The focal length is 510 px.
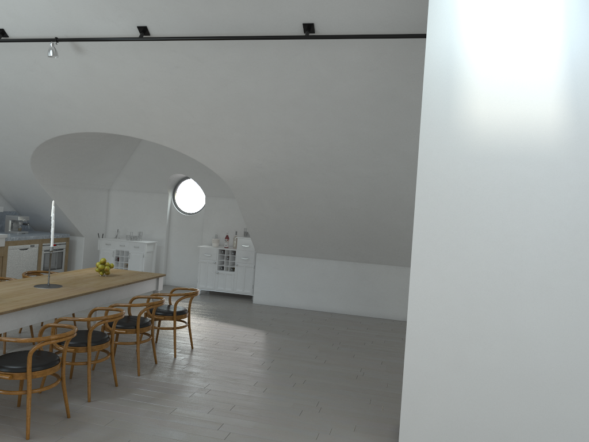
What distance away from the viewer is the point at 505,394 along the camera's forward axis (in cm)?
344

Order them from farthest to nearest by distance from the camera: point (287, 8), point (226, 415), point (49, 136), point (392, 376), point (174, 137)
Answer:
1. point (49, 136)
2. point (174, 137)
3. point (392, 376)
4. point (287, 8)
5. point (226, 415)

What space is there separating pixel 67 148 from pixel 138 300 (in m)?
2.80

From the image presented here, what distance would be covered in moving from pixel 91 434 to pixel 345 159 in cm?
436

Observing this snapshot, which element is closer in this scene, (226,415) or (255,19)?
(226,415)

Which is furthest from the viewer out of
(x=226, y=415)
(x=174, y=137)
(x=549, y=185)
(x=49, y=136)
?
(x=49, y=136)

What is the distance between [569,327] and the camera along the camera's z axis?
336 centimetres

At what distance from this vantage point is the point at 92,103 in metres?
6.84

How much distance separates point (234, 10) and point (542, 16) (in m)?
3.02

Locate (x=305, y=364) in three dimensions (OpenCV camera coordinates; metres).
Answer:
(0.13, 1.80, 5.79)

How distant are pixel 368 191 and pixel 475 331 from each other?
3843 mm

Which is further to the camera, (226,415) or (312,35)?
(312,35)

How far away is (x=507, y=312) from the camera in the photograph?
11.3 ft

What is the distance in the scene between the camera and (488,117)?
3.50m

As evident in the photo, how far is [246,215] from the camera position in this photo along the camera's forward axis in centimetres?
828

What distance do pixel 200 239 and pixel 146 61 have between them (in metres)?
4.94

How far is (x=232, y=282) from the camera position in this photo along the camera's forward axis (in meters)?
9.51

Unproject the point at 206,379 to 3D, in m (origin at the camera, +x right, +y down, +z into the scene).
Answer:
(-0.87, 1.73, 5.08)

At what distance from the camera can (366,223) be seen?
7797 mm

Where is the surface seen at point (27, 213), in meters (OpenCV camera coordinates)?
(-5.07, 0.14, 9.69)

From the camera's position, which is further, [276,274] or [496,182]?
[276,274]

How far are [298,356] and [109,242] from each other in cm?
544

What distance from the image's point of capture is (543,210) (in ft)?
11.2
